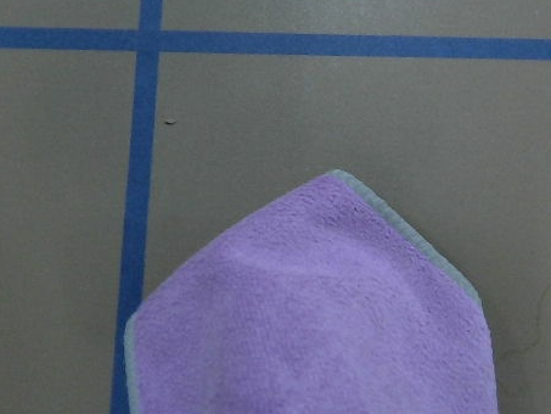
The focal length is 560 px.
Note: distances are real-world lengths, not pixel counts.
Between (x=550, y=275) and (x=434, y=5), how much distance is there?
0.13m

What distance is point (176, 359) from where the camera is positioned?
0.22 metres

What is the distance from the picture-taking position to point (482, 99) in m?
0.25

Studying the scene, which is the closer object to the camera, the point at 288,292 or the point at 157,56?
the point at 288,292

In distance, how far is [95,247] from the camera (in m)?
0.25

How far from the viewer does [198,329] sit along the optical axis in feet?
0.70

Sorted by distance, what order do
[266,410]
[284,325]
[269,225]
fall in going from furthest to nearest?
1. [269,225]
2. [284,325]
3. [266,410]

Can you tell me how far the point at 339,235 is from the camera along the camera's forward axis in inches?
9.07

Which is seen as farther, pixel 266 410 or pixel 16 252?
pixel 16 252

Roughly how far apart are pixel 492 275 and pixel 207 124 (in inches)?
5.54

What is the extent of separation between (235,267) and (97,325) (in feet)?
0.24

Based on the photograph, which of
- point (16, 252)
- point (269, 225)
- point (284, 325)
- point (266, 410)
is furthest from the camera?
point (16, 252)

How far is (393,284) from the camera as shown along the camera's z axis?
0.730 feet

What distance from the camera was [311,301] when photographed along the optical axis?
0.19 m

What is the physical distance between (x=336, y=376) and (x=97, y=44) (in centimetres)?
18.0

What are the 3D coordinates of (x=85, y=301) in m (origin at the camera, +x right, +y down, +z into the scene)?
(-0.080, 0.040, 0.244)

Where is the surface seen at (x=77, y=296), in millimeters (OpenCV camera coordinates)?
(-83, 38, 244)

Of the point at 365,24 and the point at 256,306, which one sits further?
the point at 365,24

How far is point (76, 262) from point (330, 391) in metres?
0.13

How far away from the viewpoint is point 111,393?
240 mm

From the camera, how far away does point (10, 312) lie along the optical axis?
9.62 inches

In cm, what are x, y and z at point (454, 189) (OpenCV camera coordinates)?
(7.9, -0.8, 24.5)

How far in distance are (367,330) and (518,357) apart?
0.08 metres
